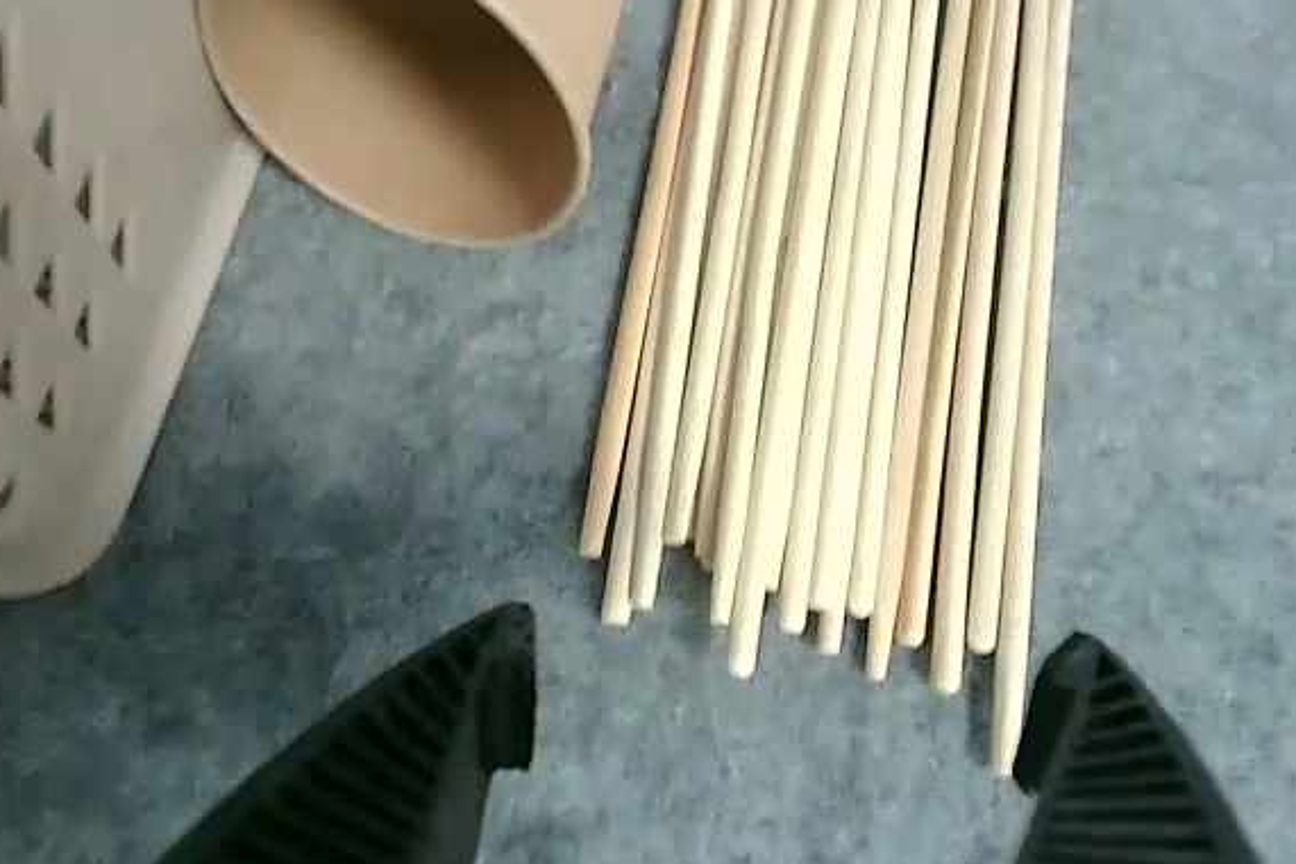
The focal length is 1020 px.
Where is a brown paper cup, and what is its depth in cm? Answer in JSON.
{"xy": [409, 44], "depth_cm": 22.7}
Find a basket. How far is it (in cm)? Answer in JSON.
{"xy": [55, 164], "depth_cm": 14.8}
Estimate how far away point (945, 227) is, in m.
0.233
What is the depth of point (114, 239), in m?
0.171
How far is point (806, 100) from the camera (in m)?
0.232
